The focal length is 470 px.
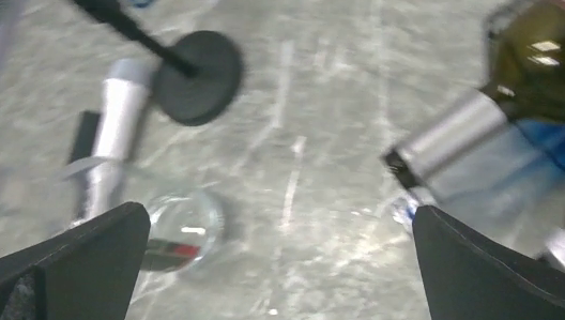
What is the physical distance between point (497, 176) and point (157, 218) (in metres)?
0.294

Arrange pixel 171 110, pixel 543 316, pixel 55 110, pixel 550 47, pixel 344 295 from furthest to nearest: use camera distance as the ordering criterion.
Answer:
pixel 55 110 > pixel 171 110 > pixel 344 295 > pixel 550 47 > pixel 543 316

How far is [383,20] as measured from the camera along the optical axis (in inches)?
18.66

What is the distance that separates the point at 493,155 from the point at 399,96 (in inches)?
4.05

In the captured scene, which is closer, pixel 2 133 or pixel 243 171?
pixel 243 171

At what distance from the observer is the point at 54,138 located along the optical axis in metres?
0.617

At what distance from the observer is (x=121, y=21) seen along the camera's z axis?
16.50 inches

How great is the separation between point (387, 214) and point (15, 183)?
29.6 centimetres

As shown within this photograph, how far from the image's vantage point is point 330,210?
44.6 centimetres

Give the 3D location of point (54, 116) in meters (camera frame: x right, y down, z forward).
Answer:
(-0.306, -0.059, 0.629)

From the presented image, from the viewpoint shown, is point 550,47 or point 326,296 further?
point 326,296

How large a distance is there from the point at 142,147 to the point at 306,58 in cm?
22.1

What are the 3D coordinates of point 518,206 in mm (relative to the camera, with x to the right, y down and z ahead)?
(198, 38, 382)

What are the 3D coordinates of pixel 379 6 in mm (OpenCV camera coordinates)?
(102, -160, 480)

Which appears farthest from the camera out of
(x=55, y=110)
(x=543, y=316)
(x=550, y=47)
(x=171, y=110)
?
(x=55, y=110)

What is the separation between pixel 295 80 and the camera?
497 mm

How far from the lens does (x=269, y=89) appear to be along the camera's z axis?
50.6cm

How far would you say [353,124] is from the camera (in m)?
0.458

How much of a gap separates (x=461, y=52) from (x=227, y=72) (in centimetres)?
24.5

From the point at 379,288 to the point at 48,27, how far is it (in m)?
0.593

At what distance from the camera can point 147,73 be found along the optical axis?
550 millimetres

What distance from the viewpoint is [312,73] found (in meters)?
0.491

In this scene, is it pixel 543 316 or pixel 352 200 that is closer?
pixel 543 316
